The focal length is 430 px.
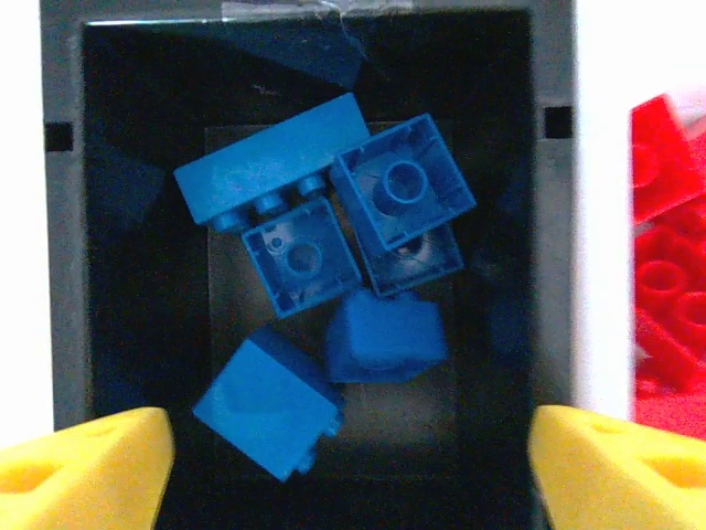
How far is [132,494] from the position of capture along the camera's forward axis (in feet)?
0.256

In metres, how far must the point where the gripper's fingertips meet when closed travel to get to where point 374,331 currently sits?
0.053

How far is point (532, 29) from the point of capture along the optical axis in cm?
9.3

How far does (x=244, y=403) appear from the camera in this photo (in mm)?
142

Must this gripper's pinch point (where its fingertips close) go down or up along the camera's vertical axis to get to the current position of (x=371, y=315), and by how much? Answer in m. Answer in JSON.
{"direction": "up", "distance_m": 0.019}

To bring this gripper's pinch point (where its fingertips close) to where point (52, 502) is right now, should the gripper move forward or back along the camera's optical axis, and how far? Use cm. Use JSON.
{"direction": "back", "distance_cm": 3.5}

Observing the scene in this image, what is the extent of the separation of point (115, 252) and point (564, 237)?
107 millimetres

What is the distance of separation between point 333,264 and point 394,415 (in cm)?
6.9

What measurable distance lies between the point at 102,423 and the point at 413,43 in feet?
0.356

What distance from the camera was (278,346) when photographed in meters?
0.157

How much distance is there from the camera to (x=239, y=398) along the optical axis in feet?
0.467

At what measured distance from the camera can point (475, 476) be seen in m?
0.143

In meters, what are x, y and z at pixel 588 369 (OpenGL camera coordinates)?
(0.054, -0.023, -0.095)

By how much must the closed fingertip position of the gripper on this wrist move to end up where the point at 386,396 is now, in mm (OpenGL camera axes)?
(15, -17, -80)

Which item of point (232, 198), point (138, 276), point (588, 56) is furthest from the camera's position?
point (232, 198)

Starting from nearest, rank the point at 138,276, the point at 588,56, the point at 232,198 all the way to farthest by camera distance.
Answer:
1. the point at 588,56
2. the point at 138,276
3. the point at 232,198

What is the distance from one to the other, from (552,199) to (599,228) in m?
0.012

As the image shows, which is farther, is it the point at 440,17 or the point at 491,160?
the point at 491,160

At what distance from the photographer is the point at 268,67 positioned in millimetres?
119

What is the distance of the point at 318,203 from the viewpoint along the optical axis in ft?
0.465

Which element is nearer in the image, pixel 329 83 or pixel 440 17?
pixel 440 17

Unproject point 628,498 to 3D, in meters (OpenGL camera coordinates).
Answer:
(0.041, -0.034, -0.063)

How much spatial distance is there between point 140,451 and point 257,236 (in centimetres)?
8.0

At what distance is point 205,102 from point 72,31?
0.048 metres

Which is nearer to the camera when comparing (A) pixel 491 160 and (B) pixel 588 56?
(B) pixel 588 56

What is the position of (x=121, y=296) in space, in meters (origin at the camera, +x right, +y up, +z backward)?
(-0.058, -0.008, -0.111)

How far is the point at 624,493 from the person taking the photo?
0.207 feet
